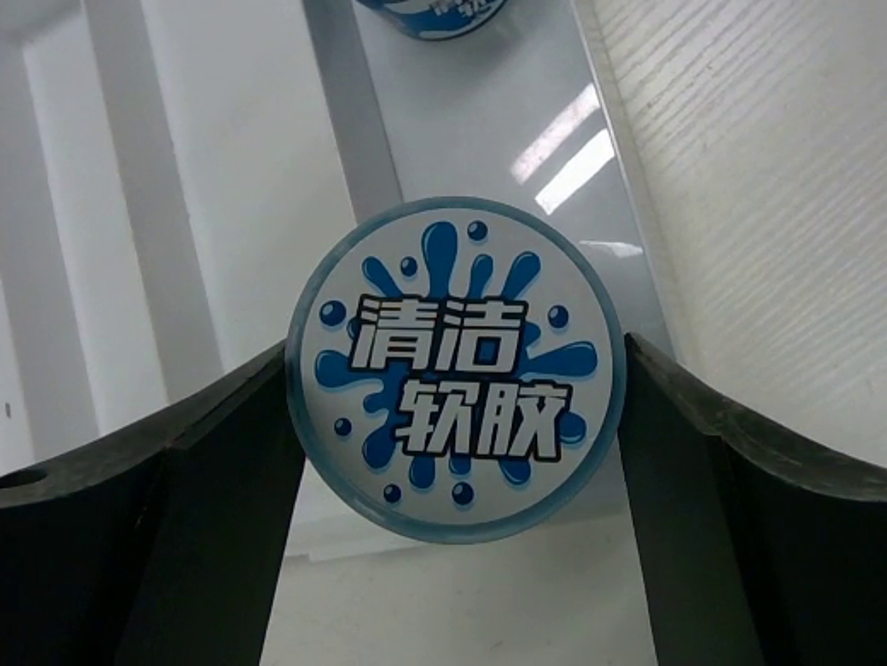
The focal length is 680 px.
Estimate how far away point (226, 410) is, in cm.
9.9
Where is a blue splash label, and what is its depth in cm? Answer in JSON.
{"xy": [456, 354], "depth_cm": 12.5}
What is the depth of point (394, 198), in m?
0.26
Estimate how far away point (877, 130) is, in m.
0.20
